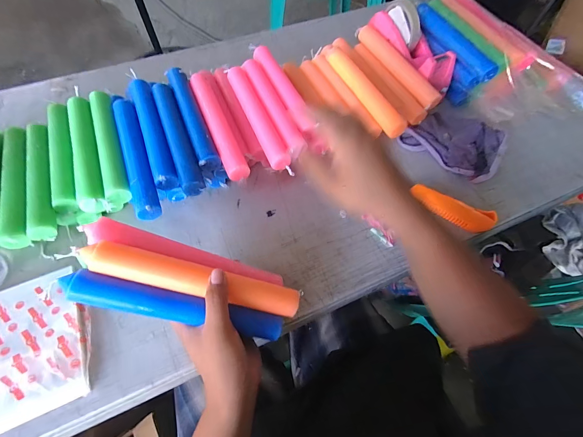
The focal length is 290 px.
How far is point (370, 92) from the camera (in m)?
0.447
